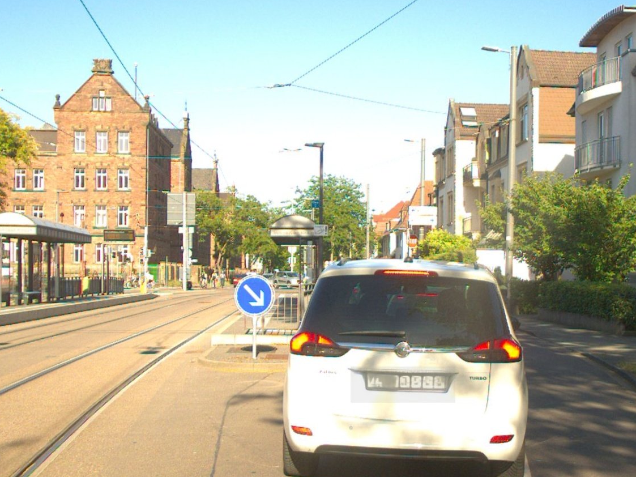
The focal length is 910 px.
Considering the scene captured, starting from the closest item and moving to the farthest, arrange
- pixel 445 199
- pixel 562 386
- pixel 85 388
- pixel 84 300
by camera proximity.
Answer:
1. pixel 85 388
2. pixel 562 386
3. pixel 84 300
4. pixel 445 199

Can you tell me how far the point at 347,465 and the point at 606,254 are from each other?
2346 cm

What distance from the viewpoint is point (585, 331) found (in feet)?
79.7

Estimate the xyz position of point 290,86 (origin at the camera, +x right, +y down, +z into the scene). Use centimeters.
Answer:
(-64, -336, 2154)

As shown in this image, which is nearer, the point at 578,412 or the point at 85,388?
the point at 578,412

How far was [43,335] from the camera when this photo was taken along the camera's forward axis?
2272cm

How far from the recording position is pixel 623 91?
3476 cm

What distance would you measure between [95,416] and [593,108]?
107ft

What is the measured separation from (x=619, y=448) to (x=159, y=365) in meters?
8.95

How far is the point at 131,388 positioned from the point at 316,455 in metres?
6.37

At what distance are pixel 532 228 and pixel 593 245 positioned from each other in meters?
6.65

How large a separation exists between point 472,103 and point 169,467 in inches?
2542

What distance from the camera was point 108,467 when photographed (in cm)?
731

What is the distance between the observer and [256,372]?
14.1m

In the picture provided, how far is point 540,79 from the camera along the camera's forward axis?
5000 centimetres

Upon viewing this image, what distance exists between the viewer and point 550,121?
49.7 m

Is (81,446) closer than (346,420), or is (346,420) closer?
(346,420)

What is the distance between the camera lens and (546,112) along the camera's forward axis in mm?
49578

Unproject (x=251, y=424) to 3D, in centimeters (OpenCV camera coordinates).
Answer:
(-67, 181, 930)

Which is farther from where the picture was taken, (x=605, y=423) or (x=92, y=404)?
(x=92, y=404)

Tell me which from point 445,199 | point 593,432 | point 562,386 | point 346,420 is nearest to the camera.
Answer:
point 346,420

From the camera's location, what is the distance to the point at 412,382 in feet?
20.5

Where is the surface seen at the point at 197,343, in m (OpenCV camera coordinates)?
(-2.62, 2.18, 19.96)
